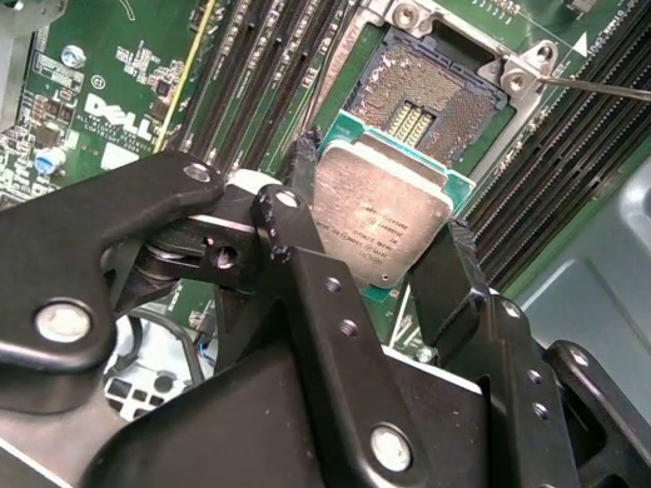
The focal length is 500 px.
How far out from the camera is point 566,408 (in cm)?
10.6

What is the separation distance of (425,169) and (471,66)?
0.058 metres

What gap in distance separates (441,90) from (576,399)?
116mm

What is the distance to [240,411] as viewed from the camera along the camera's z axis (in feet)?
0.214

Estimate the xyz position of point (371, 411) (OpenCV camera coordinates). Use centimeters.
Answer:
(0.6, 2.2, 6.6)

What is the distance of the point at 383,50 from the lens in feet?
0.563

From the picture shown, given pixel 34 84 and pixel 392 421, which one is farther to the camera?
pixel 34 84

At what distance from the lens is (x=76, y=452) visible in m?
0.059

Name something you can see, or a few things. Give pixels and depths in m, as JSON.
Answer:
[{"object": "thin locking lever", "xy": [635, 91], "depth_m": 0.132}, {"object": "cpu", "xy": [381, 215], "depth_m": 0.142}]

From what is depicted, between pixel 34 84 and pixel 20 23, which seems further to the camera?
pixel 34 84

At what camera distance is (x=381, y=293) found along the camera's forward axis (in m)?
0.162

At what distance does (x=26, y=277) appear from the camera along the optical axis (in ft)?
0.212

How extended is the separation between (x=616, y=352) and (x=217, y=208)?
149mm

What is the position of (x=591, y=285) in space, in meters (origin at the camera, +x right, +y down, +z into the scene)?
(0.107, 0.017, 0.195)

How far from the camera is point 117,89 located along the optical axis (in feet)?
0.610

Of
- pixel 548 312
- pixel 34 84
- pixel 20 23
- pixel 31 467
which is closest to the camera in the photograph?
pixel 31 467

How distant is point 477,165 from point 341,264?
4.78 inches

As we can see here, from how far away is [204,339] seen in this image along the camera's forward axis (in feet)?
0.775
